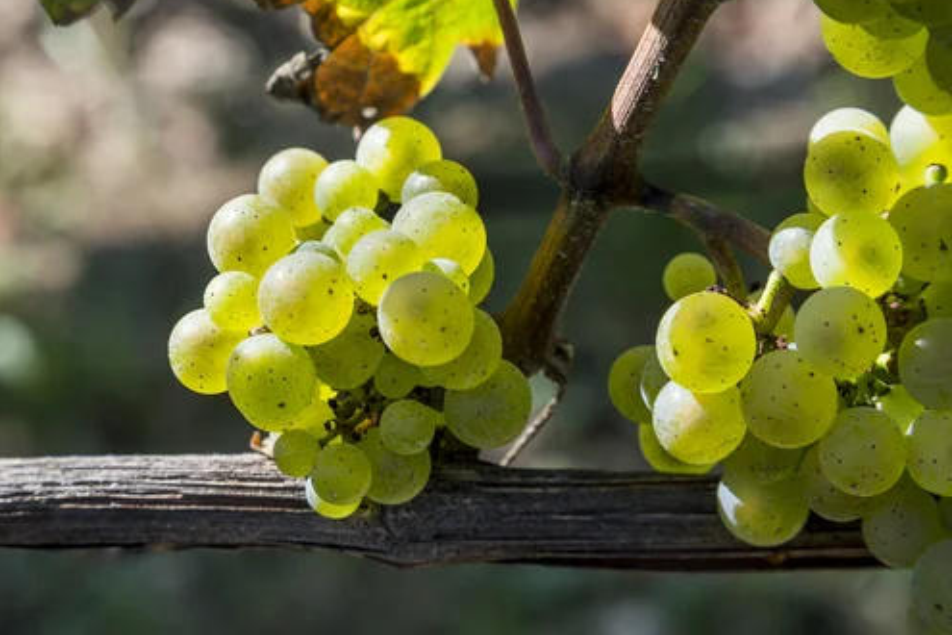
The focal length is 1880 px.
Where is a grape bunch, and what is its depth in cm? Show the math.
Position in the image: (356, 318)
Edges: (337, 164), (379, 503)
Size in pixels = sqrt((379 - 337)**2 + (503 - 164)**2) = 342 px
Physical size ~ 5.2 cm
Depth = focal length * physical size / size in pixels = 1880 * 5.2 / 342 = 28.6 cm
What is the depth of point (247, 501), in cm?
31.2
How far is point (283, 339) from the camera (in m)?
0.281
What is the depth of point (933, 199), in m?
0.272
